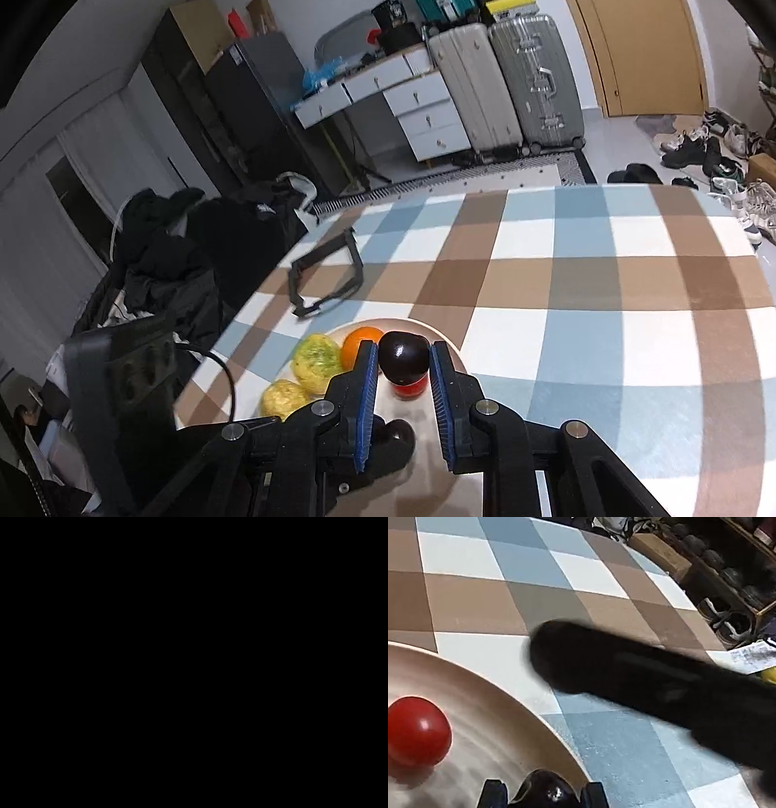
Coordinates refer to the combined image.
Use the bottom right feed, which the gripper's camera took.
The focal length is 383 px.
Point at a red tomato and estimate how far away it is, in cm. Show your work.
Pixel: (414, 731)
Edges: (388, 706), (442, 760)
Size in pixels = √((442 − 388)² + (760 − 706)²) = 76 px
Physical size ≈ 3.1 cm
Depth = focal length × physical size / size in pixels = 383 × 3.1 / 76 = 15.6 cm
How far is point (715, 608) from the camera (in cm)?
139.1
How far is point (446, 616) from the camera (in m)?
0.239
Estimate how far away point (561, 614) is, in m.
0.291
